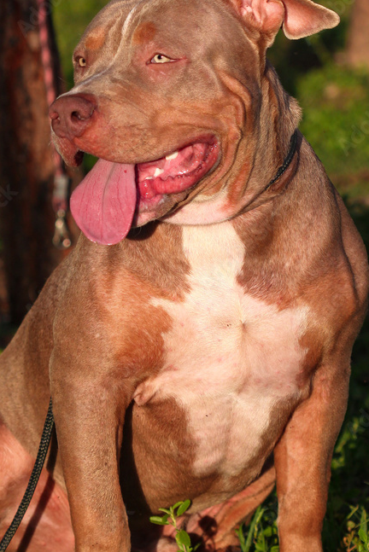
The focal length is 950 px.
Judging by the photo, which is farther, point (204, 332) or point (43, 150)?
point (43, 150)

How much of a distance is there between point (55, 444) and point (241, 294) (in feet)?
3.22

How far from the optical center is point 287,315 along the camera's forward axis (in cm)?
311

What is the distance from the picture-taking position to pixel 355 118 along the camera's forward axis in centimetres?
846

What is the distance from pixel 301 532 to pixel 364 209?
11.6ft

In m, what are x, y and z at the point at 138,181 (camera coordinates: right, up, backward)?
(-0.14, 0.29, -2.95)

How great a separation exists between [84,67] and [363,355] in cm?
274

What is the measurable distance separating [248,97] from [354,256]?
0.72 meters

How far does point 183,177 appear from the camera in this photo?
9.60 ft

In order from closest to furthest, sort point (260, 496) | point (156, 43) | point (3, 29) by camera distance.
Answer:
1. point (156, 43)
2. point (260, 496)
3. point (3, 29)

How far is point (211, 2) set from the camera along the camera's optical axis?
3.02m

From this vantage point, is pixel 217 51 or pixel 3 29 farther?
pixel 3 29

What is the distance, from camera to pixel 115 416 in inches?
122

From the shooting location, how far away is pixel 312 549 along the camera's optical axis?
3448 mm

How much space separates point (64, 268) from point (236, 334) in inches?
29.6

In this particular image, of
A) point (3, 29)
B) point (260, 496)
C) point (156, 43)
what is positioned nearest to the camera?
point (156, 43)

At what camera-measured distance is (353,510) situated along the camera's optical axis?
3878 mm

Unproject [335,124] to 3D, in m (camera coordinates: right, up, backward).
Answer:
(1.31, 1.31, -8.31)

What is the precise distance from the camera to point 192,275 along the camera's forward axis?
3065 millimetres

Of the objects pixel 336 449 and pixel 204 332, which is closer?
pixel 204 332

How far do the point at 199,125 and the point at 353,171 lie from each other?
5029 mm

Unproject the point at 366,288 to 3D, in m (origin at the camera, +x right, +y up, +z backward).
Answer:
(0.63, -0.04, -3.33)

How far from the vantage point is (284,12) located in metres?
3.08
